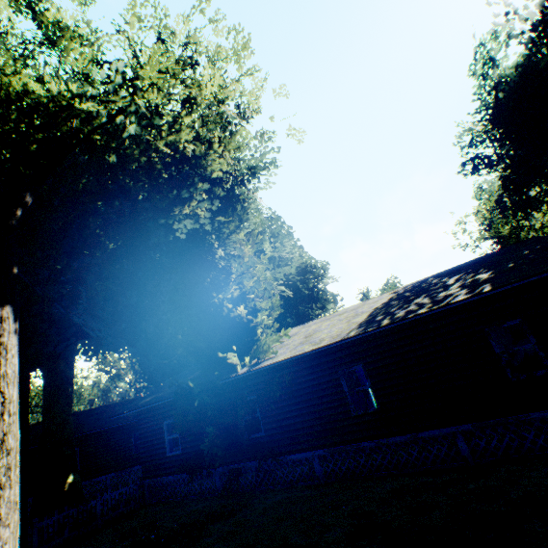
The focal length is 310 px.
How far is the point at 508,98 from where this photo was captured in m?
23.3

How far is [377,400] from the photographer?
11.1 metres

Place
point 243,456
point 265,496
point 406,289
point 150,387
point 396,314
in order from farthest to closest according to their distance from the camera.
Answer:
point 150,387 > point 406,289 > point 243,456 > point 265,496 > point 396,314

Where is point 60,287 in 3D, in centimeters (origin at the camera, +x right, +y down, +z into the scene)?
(-825, 51, 1156)

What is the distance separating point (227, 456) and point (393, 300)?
31.8 ft

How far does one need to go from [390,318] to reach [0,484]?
10572 millimetres

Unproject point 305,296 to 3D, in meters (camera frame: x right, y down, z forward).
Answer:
(2.85, 1.98, 28.14)

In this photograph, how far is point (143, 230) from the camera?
13056 mm

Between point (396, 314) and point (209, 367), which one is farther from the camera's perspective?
point (209, 367)

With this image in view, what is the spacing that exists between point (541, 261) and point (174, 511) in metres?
16.3

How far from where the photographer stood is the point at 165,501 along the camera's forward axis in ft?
49.5

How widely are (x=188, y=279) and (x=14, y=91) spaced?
1050 cm

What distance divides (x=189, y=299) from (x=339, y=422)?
28.7ft

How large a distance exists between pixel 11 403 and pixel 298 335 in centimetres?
1156

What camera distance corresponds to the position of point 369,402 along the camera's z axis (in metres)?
19.6

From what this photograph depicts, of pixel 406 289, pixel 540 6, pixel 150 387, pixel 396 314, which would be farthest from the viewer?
pixel 150 387

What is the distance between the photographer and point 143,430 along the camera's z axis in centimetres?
1663

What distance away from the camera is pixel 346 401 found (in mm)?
11666

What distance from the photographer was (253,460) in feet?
42.9

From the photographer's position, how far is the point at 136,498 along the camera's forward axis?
1537cm

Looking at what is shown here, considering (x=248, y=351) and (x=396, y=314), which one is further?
(x=248, y=351)

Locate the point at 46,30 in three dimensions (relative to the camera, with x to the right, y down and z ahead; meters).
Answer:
(-6.56, -7.04, 8.50)

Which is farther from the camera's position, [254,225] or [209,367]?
[254,225]
